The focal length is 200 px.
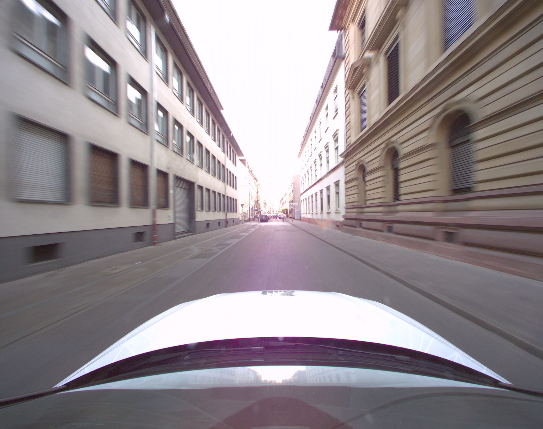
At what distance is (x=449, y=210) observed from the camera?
6.70 meters

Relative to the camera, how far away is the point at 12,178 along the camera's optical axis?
4.66 m

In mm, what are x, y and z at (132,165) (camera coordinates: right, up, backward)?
(-6237, 2059, -8891)

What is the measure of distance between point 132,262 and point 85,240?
4.96 ft

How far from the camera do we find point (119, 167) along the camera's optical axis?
782 centimetres

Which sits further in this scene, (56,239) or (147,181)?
(147,181)

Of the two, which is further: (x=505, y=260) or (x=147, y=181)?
(x=147, y=181)

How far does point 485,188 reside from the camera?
5.25 metres

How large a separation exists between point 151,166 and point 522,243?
1298cm

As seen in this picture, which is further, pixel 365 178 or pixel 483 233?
pixel 365 178

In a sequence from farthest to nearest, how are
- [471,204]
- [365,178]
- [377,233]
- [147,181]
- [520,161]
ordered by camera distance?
[365,178] > [377,233] > [147,181] > [471,204] > [520,161]

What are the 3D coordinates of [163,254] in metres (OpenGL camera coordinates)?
(-4.56, -1.66, -8.30)

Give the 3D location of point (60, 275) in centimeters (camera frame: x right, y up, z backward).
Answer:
(-556, -158, -526)

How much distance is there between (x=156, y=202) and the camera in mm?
10237

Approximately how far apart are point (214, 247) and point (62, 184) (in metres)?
5.95

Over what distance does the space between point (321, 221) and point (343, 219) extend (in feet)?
25.7

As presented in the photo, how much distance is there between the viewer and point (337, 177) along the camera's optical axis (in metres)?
18.1

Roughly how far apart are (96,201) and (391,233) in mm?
11883

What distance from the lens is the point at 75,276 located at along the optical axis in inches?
206

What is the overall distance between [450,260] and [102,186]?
11.5 meters

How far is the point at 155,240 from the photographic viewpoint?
32.7 ft

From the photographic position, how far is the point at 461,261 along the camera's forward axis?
5538 millimetres

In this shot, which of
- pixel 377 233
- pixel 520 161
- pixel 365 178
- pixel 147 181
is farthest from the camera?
pixel 365 178
